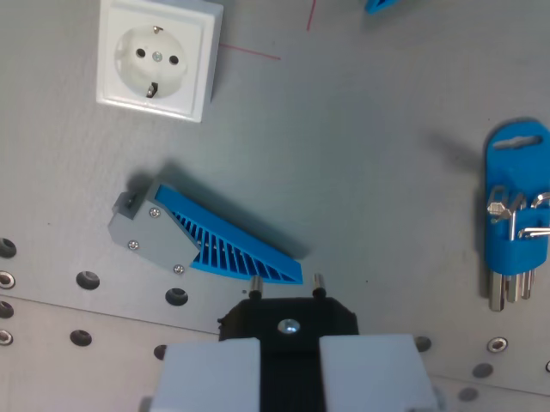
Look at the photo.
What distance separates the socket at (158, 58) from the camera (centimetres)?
30.2

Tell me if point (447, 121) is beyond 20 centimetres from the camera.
yes

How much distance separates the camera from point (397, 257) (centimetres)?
40.9

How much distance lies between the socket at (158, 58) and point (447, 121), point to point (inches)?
7.7

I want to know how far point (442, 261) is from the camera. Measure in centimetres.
41.1

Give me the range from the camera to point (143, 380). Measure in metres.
0.465

